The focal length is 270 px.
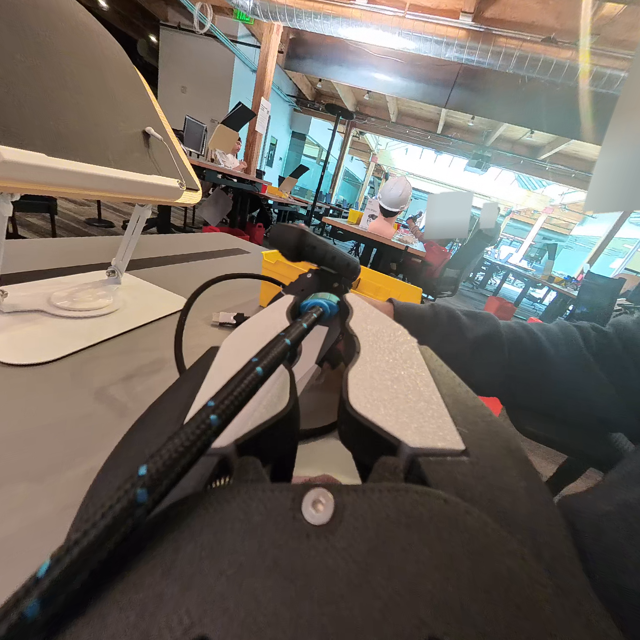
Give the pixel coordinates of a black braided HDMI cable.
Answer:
[242,384]

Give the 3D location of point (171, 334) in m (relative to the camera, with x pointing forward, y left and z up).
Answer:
(0.361, 0.199, -0.019)

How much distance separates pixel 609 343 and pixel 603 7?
14.336 ft

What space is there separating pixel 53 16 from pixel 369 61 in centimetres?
467.5

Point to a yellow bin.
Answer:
(277, 273)

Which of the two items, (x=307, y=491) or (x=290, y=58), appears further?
(x=290, y=58)

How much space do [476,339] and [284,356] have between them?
26.8cm

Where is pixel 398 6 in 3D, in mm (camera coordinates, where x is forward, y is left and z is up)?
(3235, -946, 3777)

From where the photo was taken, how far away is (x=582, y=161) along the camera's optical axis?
4.885 metres

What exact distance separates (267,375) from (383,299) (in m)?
0.560

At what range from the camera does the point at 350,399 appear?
0.242ft

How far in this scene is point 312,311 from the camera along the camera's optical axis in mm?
114

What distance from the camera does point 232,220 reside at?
3.326 metres

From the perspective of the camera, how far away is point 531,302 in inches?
182.46

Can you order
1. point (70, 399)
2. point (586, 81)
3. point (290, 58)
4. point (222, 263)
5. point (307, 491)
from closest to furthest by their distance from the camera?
1. point (307, 491)
2. point (70, 399)
3. point (222, 263)
4. point (586, 81)
5. point (290, 58)

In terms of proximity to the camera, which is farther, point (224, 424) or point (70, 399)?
point (70, 399)

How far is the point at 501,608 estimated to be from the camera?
1.50 inches

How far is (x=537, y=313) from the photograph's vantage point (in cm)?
456.4

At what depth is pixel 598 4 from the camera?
8.224 ft
